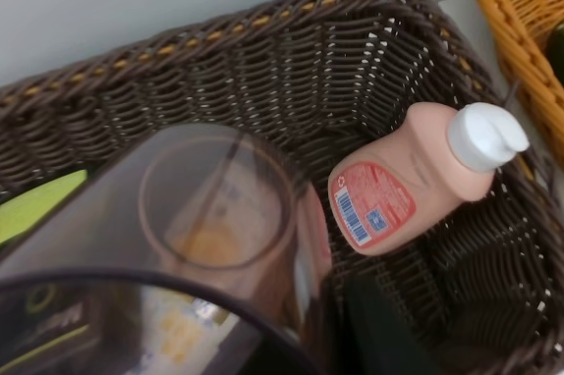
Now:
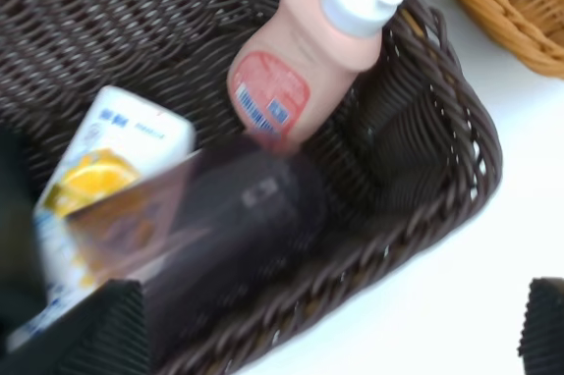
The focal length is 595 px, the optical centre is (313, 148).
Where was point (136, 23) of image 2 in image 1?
[258, 114]
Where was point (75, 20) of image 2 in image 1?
[211, 105]
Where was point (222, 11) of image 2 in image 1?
[331, 115]
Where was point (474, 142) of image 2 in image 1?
out of view
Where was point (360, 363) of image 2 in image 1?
out of view
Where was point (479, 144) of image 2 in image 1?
out of view
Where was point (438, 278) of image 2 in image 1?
out of view
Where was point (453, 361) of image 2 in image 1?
out of view
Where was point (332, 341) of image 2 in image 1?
out of view
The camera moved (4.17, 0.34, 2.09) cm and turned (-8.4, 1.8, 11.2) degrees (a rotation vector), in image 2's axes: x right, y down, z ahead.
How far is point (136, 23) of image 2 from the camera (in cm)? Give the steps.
In image 1: (258, 114)
Lens distortion: small
Corrected for the turn = (258, 114) rotated by (8.4, -1.8, -11.2) degrees = (224, 39)
Parallax in x = 224 - 136 = 88 px
Pixels from centre = 224 - 313 = -89 px
Depth = (focal length * move right - pixels from centre * move ahead) / parallax = (595 * 4.17 - (-89) * 2.09) / 88 = (2481.15 - (-186.01)) / 88 = 2667.16 / 88 = 30.3 cm
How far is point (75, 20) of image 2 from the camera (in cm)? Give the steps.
In image 1: (211, 105)
Lens distortion: small
Corrected for the turn = (211, 105) rotated by (8.4, -1.8, -11.2) degrees = (174, 39)
Parallax in x = 174 - 75 = 99 px
Pixels from centre = 174 - 313 = -139 px
Depth = (focal length * move right - pixels from centre * move ahead) / parallax = (595 * 4.17 - (-139) * 2.09) / 99 = (2481.15 - (-290.51)) / 99 = 2771.66 / 99 = 28.0 cm
